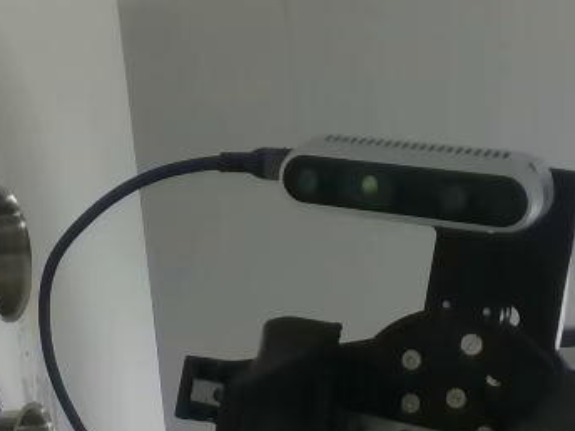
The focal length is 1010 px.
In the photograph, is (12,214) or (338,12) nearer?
(12,214)

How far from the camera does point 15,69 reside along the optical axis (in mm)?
654

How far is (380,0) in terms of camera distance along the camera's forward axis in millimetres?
1021

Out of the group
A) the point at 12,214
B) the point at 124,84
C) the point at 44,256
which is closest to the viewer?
the point at 12,214

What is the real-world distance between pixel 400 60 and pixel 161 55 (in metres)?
0.242

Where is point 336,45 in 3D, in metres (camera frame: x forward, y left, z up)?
(1.029, -0.049, 0.170)

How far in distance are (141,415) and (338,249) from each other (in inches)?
11.06

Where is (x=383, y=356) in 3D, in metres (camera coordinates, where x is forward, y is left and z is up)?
(0.263, -0.025, -0.037)

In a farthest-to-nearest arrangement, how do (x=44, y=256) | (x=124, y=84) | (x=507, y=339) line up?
(x=124, y=84), (x=44, y=256), (x=507, y=339)

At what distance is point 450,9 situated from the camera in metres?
1.017

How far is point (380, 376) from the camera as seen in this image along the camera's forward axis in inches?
10.32

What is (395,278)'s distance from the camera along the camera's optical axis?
3.413 feet

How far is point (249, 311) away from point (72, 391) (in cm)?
37.0

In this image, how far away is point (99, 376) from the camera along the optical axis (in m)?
0.775

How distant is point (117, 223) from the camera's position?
0.874 metres

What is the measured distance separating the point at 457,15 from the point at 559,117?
143mm

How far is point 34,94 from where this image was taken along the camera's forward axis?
0.682 meters

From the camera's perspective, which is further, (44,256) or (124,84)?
(124,84)

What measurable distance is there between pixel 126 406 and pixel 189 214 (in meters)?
0.265

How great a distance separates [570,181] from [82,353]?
1.769 feet

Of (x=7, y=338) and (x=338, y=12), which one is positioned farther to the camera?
(x=338, y=12)

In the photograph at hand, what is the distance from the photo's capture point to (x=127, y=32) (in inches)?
41.08

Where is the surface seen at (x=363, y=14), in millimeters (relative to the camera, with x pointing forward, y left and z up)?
(1024, -75, 200)
